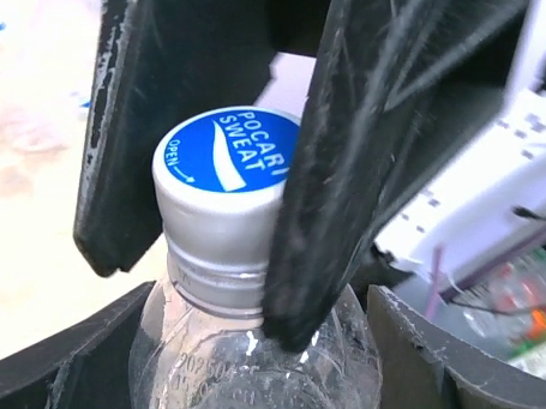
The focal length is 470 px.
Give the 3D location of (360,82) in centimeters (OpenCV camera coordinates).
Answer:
(1.1, -1.6, 6.0)

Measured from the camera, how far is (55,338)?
0.097 m

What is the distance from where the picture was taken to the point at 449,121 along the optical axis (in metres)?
0.098

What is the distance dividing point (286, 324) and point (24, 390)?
0.134ft

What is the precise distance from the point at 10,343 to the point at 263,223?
34.0 centimetres

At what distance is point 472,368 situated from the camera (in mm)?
80

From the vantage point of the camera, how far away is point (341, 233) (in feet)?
0.218

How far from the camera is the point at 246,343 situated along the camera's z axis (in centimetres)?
9.2

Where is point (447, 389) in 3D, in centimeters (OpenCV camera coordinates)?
(2.8, 3.0, 7.4)

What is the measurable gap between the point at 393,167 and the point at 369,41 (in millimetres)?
33

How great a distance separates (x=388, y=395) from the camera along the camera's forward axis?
4.43 inches

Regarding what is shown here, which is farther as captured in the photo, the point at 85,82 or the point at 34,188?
the point at 85,82

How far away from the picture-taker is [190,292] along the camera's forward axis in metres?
0.089

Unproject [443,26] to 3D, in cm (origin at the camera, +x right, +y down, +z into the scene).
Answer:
(3.1, -3.2, 8.4)

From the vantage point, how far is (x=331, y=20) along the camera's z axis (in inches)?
2.46

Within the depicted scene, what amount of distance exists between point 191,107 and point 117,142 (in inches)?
0.88

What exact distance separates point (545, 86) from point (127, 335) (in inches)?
15.38

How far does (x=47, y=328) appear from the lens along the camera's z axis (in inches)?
14.34

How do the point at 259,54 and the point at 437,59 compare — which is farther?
the point at 259,54

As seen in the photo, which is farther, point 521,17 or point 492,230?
point 492,230

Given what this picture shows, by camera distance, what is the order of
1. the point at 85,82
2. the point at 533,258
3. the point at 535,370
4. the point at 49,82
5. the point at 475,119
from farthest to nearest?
the point at 533,258 → the point at 535,370 → the point at 85,82 → the point at 49,82 → the point at 475,119

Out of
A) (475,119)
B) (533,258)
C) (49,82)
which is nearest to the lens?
(475,119)
